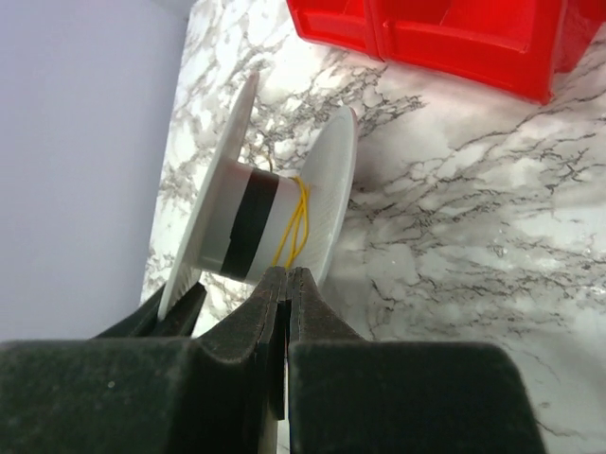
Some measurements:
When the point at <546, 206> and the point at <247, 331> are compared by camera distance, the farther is the point at <546, 206>.
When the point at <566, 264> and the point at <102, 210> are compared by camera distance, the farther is the point at <102, 210>.
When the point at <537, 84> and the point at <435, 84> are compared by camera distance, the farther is the point at <435, 84>.
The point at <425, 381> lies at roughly 1.3 in from the camera.
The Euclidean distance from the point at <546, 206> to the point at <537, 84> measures 2.5 in.
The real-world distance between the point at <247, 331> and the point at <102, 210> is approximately 27.0 in.
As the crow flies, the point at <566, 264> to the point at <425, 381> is 7.7 in.
